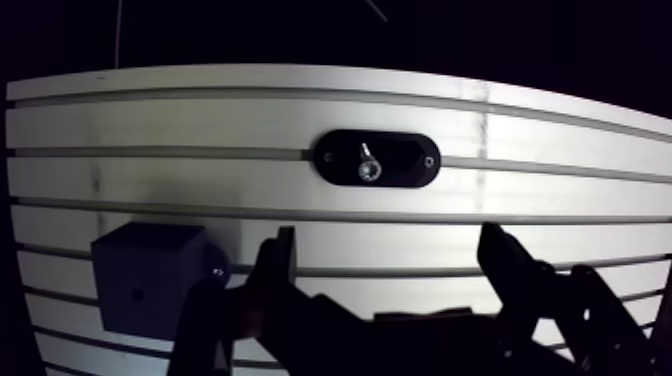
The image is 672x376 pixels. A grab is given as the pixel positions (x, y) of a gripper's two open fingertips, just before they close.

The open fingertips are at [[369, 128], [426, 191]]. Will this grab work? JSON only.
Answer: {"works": false, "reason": "finger_hits_object"}

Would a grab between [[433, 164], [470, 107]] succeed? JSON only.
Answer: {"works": false, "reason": "finger_hits_object"}

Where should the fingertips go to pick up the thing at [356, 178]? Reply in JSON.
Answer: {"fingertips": [[366, 123], [370, 194]]}

